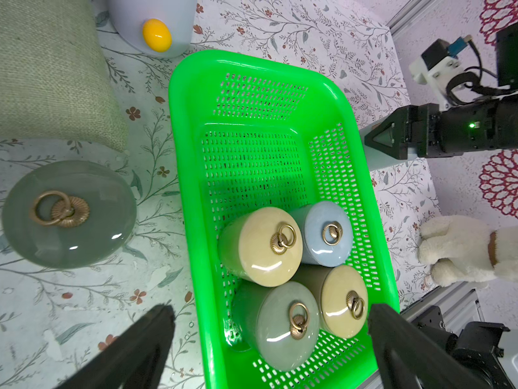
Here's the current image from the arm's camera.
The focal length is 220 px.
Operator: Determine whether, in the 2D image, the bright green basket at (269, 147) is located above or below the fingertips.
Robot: Above
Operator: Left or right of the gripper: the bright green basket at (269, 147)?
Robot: Left
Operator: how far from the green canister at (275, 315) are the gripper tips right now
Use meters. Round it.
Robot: Around 0.14 metres
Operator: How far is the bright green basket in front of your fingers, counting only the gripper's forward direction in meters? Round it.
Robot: Around 0.29 metres
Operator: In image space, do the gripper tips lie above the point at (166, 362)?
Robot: Yes
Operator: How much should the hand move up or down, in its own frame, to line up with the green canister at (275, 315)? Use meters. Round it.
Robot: 0.11 metres down
